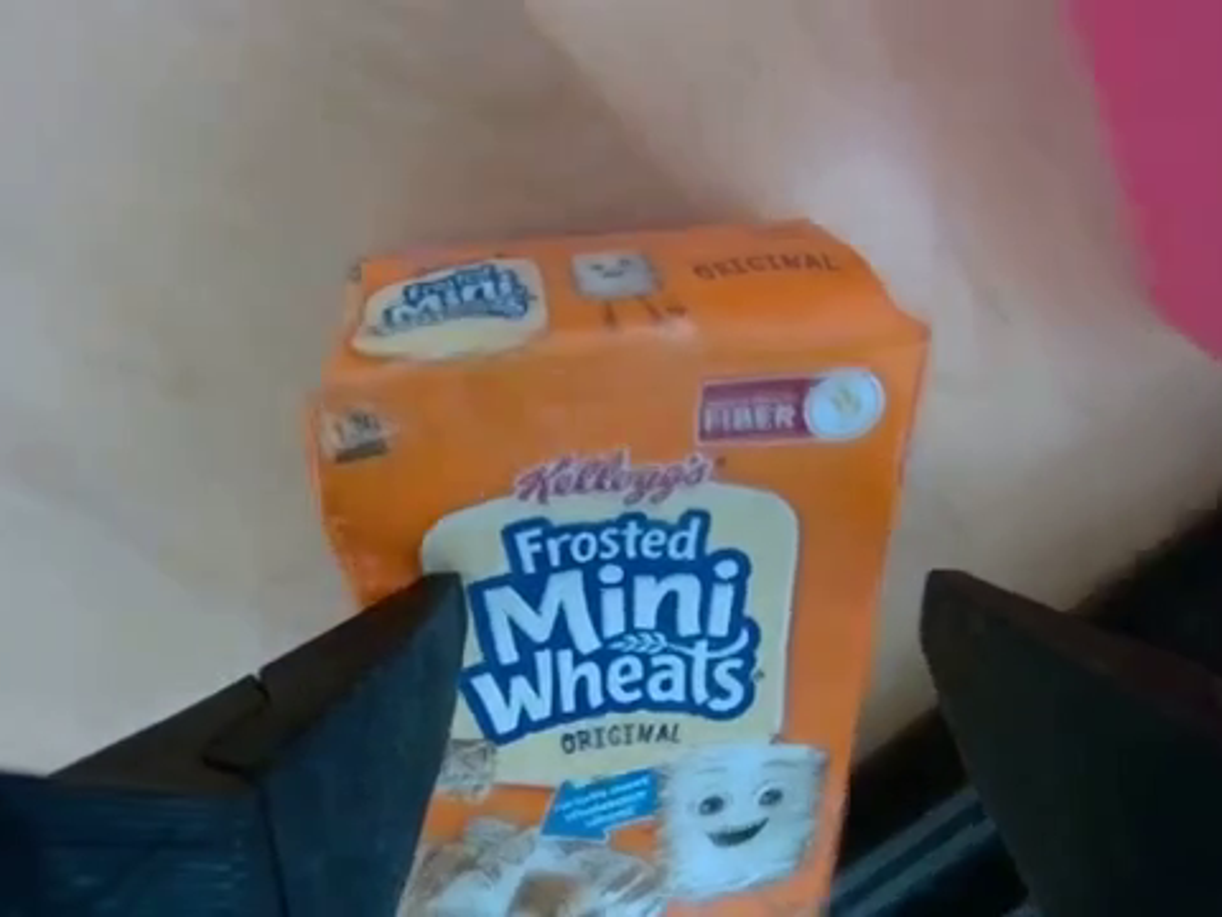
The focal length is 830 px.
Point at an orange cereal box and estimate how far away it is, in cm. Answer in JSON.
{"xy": [614, 406], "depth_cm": 8.7}
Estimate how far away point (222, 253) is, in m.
0.107
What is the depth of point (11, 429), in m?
0.113
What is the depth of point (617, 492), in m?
0.091
